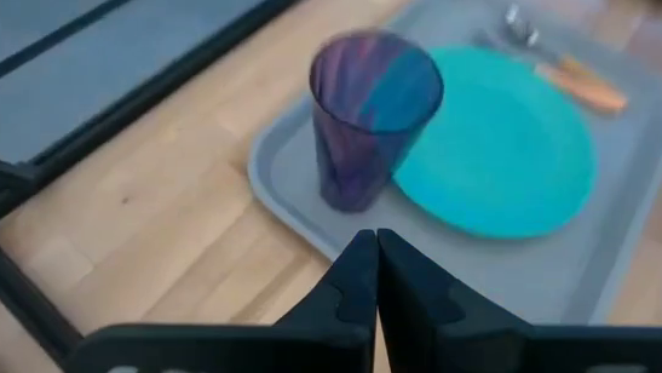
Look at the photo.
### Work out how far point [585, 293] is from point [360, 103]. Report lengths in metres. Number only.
0.276

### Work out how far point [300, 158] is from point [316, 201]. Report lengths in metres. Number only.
0.051

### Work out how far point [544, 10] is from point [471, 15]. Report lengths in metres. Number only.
0.104

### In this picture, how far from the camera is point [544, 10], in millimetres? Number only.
523

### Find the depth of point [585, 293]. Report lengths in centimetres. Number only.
36.3

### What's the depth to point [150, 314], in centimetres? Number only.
33.8

